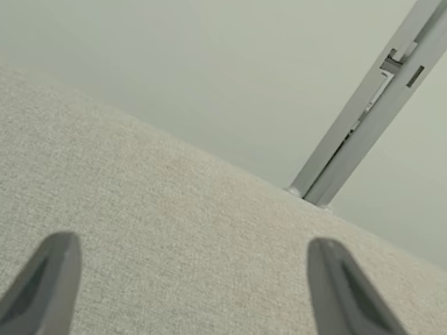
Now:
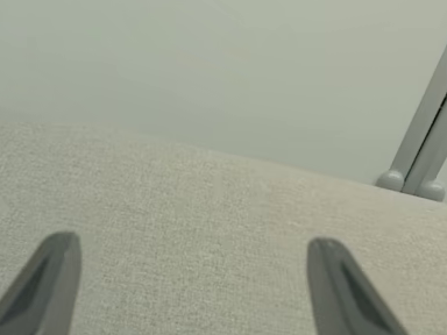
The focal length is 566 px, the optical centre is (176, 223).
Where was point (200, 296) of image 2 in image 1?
[91, 223]
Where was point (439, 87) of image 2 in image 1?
[346, 120]
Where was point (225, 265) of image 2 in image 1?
[120, 205]
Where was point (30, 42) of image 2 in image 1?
out of view
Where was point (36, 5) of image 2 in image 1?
out of view
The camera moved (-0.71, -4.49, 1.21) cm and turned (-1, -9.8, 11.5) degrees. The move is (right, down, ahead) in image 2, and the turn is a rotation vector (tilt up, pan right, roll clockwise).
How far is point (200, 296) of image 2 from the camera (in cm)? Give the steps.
Same point in image 1: (91, 223)
Lens distortion: small
With the camera's turn undone = (91, 223) rotated by (1, 9.8, -11.5) degrees = (189, 220)
Disparity in y = 220 - 296 = -76 px
Pixels from centre = 220 - 223 = -3 px
Depth = (focal length * move down - pixels from centre * move ahead) / disparity = (566 * (-4.49) - (-3) * 1.21) / (-76) = (-2541.34 - (-3.63)) / (-76) = -2537.71 / (-76) = 33.4 cm
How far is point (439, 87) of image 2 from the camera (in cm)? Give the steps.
Same point in image 1: (346, 120)
Lens distortion: small
With the camera's turn undone = (346, 120) rotated by (1, 9.8, -11.5) degrees = (431, 58)
Disparity in y = 58 - 87 = -29 px
Pixels from centre = 58 - 223 = -165 px
Depth = (focal length * move down - pixels from centre * move ahead) / disparity = (566 * (-4.49) - (-165) * 1.21) / (-29) = (-2541.34 - (-199.65)) / (-29) = -2341.69 / (-29) = 80.7 cm
